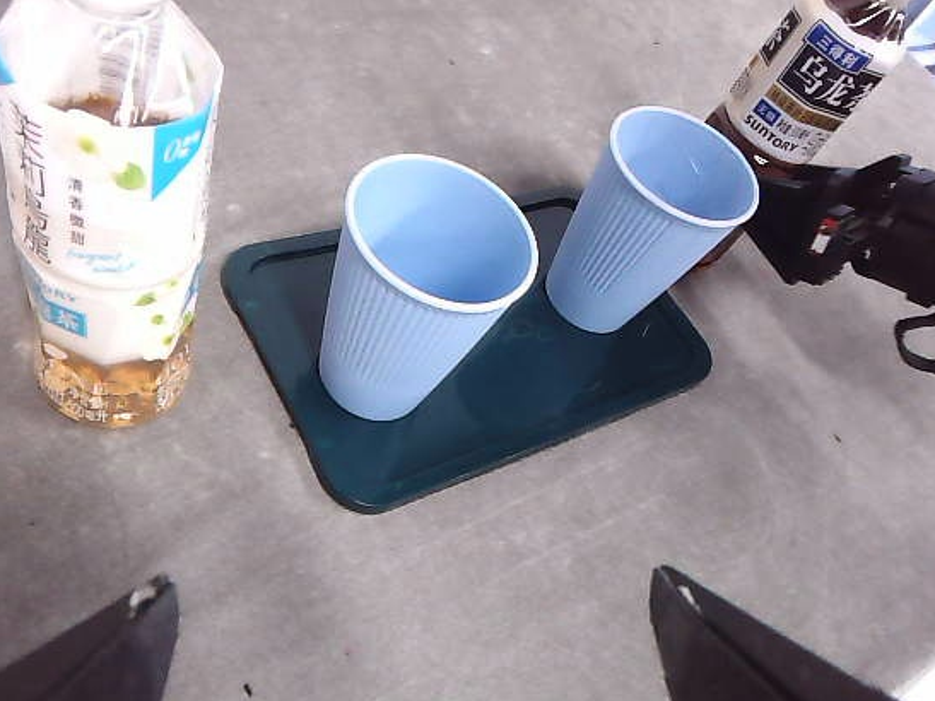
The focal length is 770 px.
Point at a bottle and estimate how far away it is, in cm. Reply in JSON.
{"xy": [105, 81], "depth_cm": 21.6}
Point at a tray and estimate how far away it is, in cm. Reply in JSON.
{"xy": [542, 382], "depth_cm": 43.6}
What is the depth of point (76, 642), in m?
0.10
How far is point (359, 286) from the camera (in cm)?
30.9
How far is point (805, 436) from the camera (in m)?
0.49
